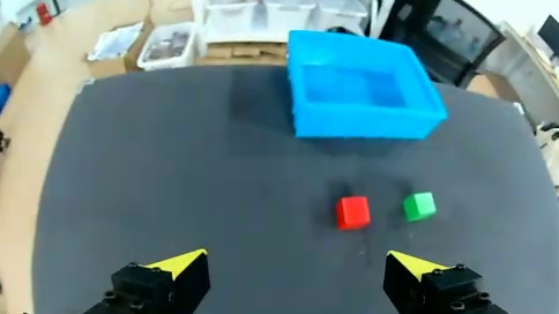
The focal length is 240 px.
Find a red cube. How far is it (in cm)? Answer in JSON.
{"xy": [352, 212], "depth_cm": 26.6}
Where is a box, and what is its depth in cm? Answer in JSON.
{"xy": [367, 125], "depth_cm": 32.1}
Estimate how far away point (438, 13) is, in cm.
79.8
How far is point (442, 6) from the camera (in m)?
0.750
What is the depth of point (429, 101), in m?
0.337
